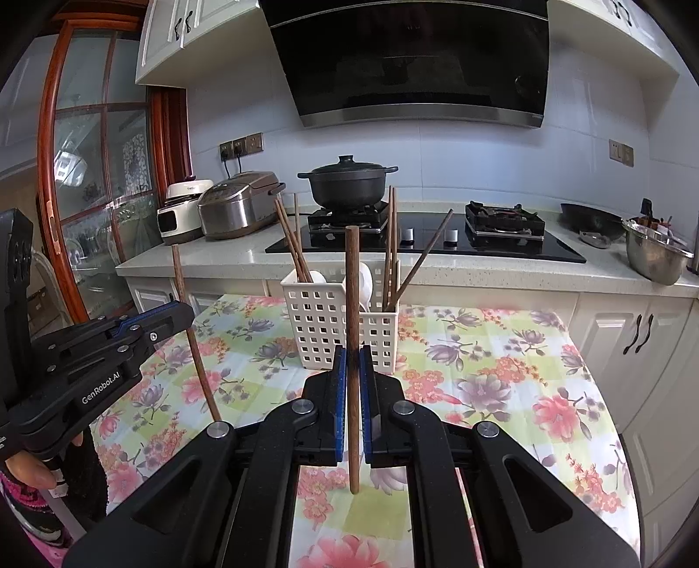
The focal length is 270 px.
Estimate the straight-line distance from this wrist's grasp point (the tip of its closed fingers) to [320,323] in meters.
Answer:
0.23

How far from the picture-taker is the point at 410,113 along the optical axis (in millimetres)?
779

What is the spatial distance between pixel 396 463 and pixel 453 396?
29.7cm

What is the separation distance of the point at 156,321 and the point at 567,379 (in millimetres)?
495

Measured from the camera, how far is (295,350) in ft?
1.46

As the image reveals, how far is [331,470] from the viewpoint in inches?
9.54

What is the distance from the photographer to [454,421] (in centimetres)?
28.4

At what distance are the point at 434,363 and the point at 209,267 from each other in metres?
0.58

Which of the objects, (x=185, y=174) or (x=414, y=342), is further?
(x=185, y=174)

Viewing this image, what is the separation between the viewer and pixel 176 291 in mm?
750

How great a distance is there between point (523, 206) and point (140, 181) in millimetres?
1837

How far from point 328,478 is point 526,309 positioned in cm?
49.2

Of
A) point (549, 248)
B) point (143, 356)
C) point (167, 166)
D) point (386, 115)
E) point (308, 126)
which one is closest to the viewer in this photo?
point (143, 356)

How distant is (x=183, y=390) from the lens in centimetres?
35.4

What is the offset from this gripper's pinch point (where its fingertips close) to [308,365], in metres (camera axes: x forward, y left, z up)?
(0.265, 0.066, -0.079)

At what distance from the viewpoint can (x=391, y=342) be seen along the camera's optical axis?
0.34m

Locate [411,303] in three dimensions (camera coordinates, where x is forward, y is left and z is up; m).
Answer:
(0.546, -0.124, -0.030)

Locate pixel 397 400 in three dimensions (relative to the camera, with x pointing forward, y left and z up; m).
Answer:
(0.086, -0.016, -0.038)

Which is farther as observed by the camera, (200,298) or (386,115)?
(386,115)

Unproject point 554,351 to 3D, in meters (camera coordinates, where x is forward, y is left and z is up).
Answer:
(0.358, -0.349, -0.108)

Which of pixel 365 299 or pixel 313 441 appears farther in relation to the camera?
pixel 365 299

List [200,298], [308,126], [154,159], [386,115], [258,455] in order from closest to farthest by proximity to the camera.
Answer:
1. [258,455]
2. [200,298]
3. [386,115]
4. [308,126]
5. [154,159]

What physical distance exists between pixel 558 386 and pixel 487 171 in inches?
33.74

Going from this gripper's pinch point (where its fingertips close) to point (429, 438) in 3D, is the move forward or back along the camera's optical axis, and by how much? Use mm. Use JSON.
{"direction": "back", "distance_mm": 65}

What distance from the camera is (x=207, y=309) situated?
23.86 inches

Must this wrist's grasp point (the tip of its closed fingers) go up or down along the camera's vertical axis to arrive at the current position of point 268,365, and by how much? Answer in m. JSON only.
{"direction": "down", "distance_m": 0.088}

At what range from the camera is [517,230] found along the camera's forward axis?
61.3 cm
